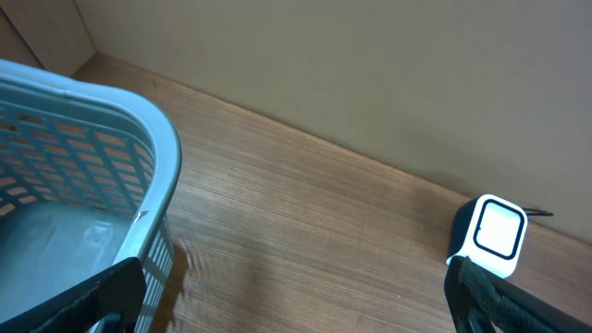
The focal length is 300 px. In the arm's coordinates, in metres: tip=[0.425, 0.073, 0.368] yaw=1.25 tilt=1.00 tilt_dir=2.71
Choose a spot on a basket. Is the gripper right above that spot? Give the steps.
Basket: at (91, 148)
Where the gripper would land: (248, 326)
Offset right in the picture ≈ -0.178 m
Offset up in the picture ≈ 0.146 m
Picture right, in the arm's axes = (cos(yaw), sin(yaw)) = (cos(1.25), sin(1.25)) = (0.315, 0.949)
Picture up, in the arm's axes = (-sin(yaw), cos(yaw)) = (-0.949, 0.315)
Move = offset right × picture right + offset up × picture up = -0.178 × (0.315, 0.949) + 0.146 × (-0.949, 0.315) = (-0.195, -0.123) m
New position = tip + move = (0.425, 0.073) + (-0.195, -0.123) = (0.230, -0.050) m
Distance to move = √((-0.195)² + (-0.123)²) = 0.231 m
Lined up (within 0.02 m)? 0.231 ≥ 0.02, so no
